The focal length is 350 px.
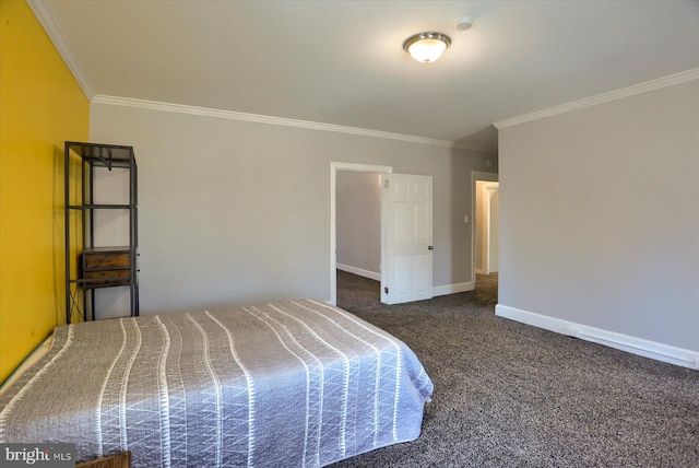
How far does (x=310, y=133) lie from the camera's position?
4.36 m

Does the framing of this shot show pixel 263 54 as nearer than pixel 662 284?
Yes

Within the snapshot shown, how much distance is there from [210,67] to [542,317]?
4216mm

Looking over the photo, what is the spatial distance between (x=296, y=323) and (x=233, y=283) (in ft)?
6.26

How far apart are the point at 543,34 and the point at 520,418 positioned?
2.48 metres

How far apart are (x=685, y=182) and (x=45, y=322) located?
4.93 metres

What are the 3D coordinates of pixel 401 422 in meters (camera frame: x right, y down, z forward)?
(0.29, 1.05, 1.93)

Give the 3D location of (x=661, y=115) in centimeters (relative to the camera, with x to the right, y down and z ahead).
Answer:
(275, -104, 304)

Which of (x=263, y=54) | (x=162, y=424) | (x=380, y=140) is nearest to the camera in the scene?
(x=162, y=424)

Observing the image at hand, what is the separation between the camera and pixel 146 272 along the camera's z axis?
11.6 feet

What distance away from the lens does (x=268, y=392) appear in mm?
1547

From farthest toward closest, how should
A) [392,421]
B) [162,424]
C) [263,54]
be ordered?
[263,54]
[392,421]
[162,424]

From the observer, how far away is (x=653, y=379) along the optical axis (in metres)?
2.69

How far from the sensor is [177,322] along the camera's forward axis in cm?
236

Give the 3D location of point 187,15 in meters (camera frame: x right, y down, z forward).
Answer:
(-0.97, -1.30, 2.06)

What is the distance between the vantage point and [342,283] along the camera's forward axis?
667cm

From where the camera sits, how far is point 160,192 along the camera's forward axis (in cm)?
358

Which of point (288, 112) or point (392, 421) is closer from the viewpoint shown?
point (392, 421)

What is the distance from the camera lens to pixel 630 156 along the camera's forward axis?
3234 mm

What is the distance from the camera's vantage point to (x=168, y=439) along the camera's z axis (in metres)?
1.38

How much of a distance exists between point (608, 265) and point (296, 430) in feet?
11.1

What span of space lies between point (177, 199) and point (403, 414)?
306 centimetres

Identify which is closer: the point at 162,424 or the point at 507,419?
the point at 162,424
